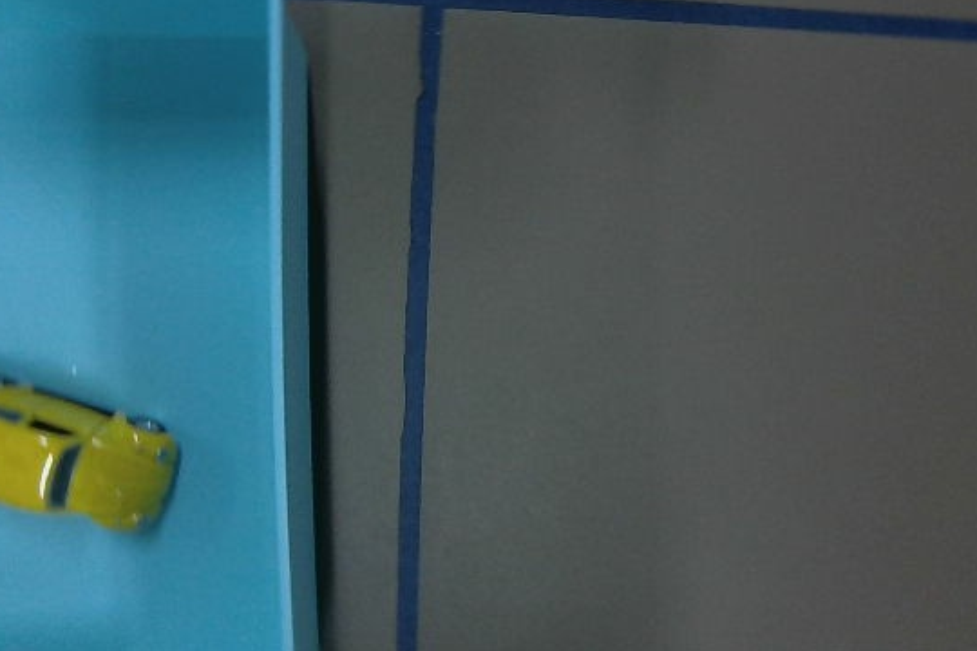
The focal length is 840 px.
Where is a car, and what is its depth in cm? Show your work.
Position in the image: (29, 447)
Opposite edges: (36, 511), (69, 398)
Size in pixels = √((69 − 36)² + (511 − 398)²) = 118 px
Real size ≈ 5.0 cm
Distance from the camera = focal length × real size / size in pixels = 840 × 5.0 / 118 = 35.6 cm
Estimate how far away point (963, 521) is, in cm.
42.2
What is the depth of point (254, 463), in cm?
40.1
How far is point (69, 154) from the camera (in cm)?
38.6
